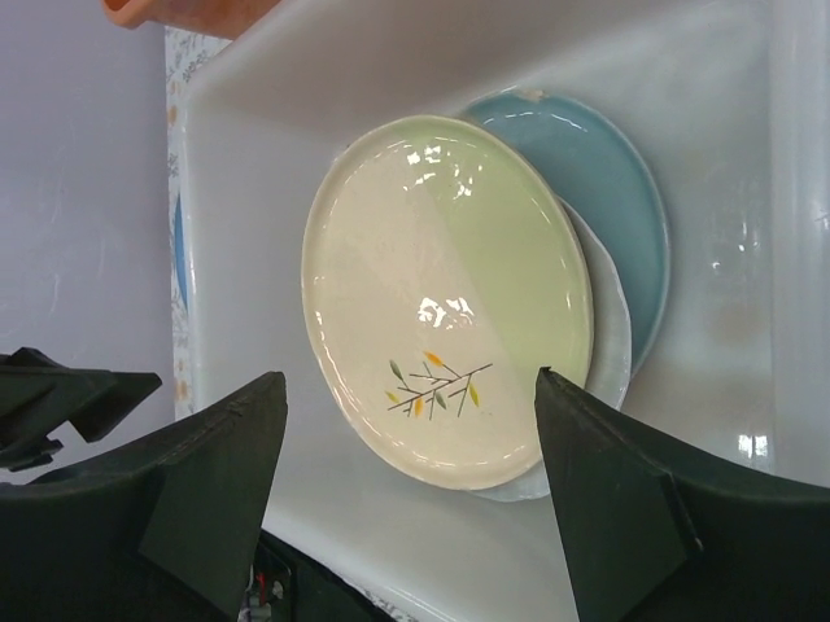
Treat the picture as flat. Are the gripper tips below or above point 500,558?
above
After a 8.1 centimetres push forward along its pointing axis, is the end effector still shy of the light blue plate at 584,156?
yes
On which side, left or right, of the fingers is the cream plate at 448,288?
right
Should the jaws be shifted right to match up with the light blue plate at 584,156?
yes
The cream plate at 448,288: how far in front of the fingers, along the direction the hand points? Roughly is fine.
0.11 metres
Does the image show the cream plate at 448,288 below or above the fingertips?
above
